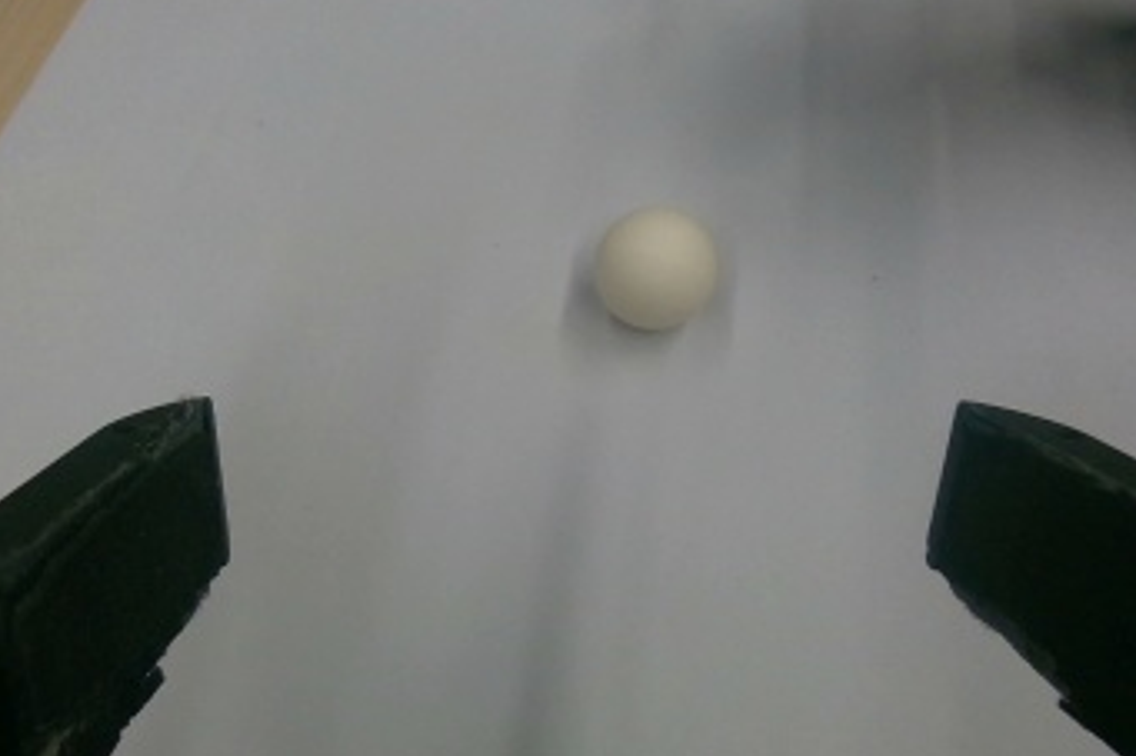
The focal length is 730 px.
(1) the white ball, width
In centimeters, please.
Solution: 3.7 cm
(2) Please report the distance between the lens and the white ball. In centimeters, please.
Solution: 22.5 cm
